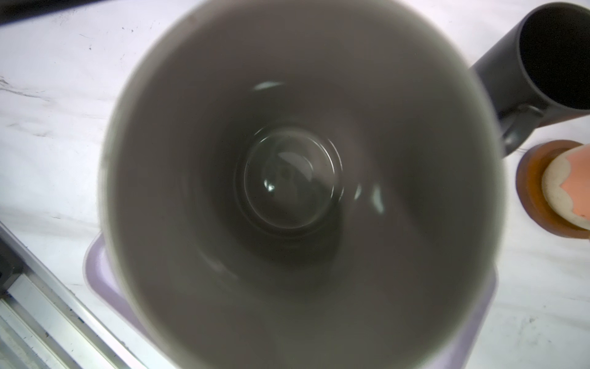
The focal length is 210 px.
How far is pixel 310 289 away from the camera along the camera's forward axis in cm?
7.9

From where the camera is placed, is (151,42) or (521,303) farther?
(151,42)

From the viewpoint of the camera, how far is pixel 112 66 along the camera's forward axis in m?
0.272

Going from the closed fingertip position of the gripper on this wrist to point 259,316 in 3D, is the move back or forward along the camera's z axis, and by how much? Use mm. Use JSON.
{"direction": "back", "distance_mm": 33}

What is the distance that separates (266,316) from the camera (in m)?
0.064

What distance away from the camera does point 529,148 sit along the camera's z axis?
0.864 ft

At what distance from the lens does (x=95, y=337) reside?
0.721ft

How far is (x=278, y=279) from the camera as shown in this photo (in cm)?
8.5

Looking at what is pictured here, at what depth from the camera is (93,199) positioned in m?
0.242

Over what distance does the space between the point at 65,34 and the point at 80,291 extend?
310 mm

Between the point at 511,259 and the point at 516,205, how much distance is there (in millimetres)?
60

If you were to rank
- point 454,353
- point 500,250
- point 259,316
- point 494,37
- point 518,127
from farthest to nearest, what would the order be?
point 494,37
point 500,250
point 454,353
point 518,127
point 259,316

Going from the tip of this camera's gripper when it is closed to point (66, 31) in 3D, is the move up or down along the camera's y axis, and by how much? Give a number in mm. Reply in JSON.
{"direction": "up", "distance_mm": 234}

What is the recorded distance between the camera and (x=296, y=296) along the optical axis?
0.248 ft

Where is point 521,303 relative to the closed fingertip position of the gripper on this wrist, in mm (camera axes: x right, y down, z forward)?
(261, 82, 136)

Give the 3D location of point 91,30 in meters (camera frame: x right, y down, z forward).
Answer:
(-0.267, -0.185, 0.280)

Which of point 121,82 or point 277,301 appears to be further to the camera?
point 121,82

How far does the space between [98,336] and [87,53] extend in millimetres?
323

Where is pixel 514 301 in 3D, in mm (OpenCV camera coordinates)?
(254, 131, 232)

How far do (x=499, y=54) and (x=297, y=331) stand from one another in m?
0.259

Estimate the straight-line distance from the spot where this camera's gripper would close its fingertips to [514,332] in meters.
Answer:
0.301

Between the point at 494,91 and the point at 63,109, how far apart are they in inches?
18.70

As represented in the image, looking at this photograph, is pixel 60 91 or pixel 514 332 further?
pixel 60 91

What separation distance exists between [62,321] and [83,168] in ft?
0.516

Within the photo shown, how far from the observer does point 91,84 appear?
26.7 cm

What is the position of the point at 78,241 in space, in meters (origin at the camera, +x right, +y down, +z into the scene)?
(-0.238, 0.069, 0.234)

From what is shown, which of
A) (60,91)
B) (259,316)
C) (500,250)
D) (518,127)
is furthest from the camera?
(60,91)
